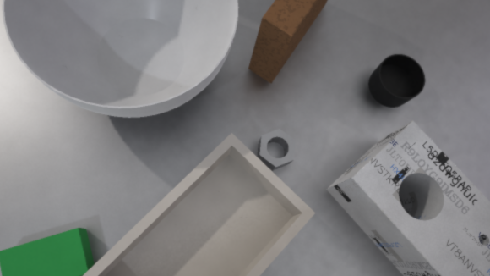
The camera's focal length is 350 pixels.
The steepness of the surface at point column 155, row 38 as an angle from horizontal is 0°.
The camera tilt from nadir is 19°.
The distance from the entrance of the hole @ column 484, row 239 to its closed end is 5mm.
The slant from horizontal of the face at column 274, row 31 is 89°.
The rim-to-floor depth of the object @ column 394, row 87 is 14mm.
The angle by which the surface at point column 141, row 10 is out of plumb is 50°.
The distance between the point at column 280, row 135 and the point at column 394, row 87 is 111mm.
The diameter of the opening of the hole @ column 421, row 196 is 31mm.
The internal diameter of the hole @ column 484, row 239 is 7mm.
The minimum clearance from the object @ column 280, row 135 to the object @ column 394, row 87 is 83mm.
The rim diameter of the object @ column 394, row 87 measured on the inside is 36mm.
